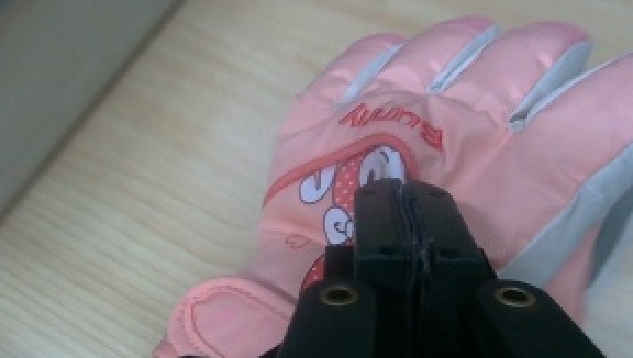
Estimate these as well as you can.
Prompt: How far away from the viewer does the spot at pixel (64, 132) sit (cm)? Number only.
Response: 25.0

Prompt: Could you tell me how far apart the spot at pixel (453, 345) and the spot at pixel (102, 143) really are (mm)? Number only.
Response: 223

